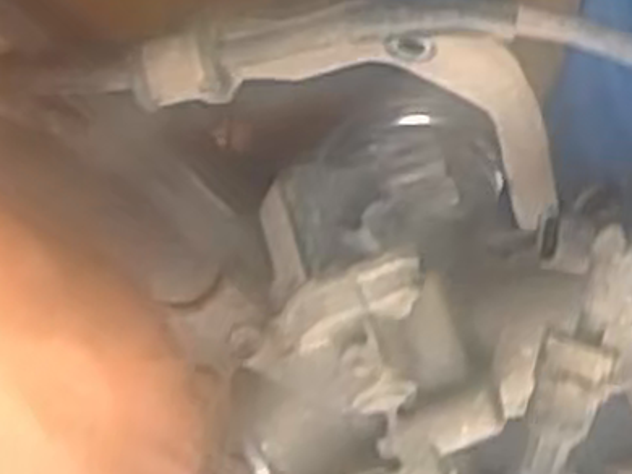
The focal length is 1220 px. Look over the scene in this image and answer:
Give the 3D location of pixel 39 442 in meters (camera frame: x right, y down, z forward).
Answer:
(-0.048, 0.036, 0.219)

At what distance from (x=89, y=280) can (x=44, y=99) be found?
2.76 inches

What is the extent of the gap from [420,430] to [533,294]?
0.148ft

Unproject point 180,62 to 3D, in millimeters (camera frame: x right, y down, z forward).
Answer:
(-28, -36, 261)

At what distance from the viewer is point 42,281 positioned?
0.218 metres

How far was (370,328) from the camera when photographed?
27.8 centimetres

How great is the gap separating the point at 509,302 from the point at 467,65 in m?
0.060

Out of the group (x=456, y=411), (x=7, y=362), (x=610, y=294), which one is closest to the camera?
(x=7, y=362)

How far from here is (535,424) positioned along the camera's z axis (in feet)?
0.858

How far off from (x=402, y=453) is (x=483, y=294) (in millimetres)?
47

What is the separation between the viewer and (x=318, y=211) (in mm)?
289

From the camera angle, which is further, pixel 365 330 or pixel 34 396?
pixel 365 330

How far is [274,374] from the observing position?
0.295 metres

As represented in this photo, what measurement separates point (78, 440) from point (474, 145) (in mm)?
640

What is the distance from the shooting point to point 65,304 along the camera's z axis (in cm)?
22.0

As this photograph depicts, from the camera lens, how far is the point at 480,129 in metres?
0.830

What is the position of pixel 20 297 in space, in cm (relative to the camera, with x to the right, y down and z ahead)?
(-5.0, 1.1, 21.5)

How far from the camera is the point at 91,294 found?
225 mm

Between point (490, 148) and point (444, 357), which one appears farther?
point (490, 148)

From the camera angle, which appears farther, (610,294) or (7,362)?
(610,294)

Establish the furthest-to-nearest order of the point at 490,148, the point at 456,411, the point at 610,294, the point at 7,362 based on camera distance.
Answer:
the point at 490,148 → the point at 456,411 → the point at 610,294 → the point at 7,362

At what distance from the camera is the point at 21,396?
0.711 feet
